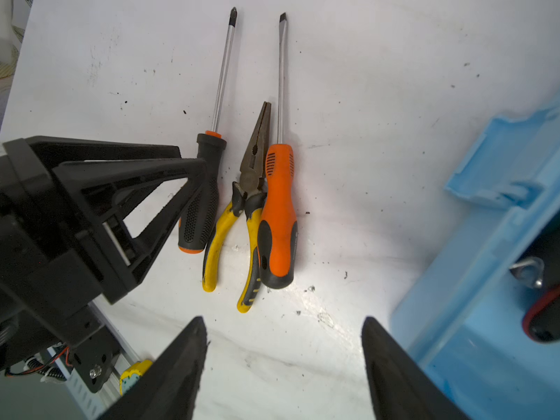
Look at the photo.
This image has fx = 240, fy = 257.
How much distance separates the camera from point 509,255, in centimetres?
8.7
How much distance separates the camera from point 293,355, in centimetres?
20.2
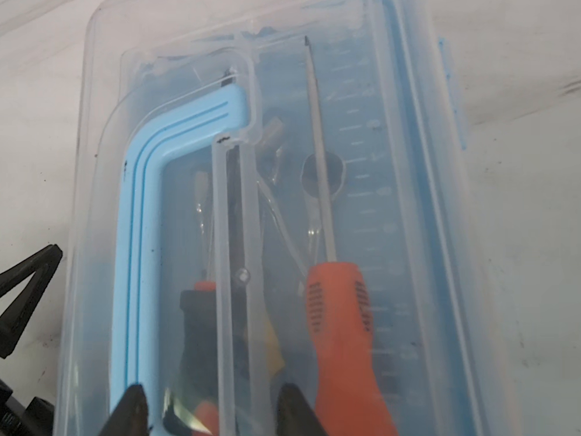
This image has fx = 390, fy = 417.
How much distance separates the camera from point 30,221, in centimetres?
29.6
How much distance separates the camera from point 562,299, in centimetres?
22.4
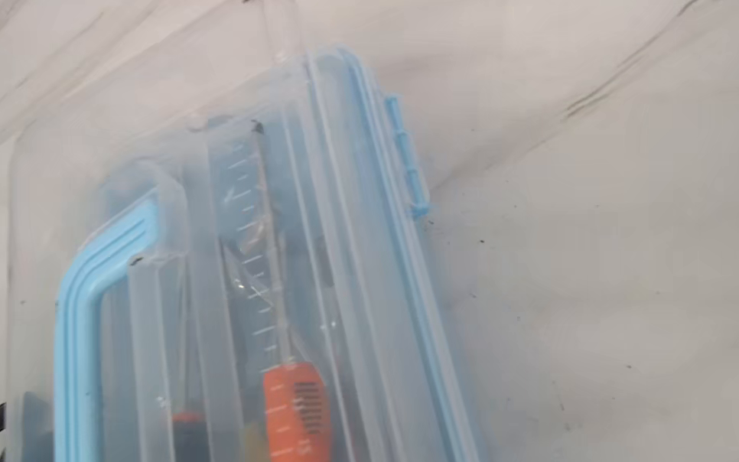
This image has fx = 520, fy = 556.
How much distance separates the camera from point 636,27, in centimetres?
25.5
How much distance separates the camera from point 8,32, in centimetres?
46.4
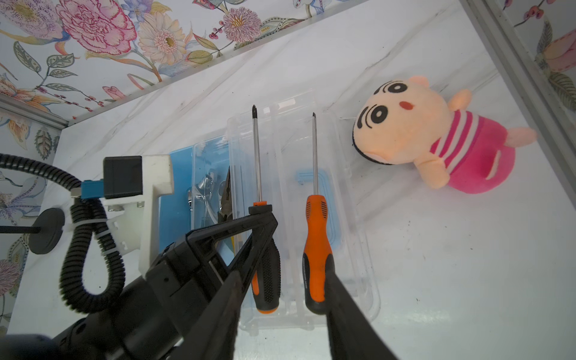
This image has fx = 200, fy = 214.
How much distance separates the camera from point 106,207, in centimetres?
15.5
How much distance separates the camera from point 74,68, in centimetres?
53.0
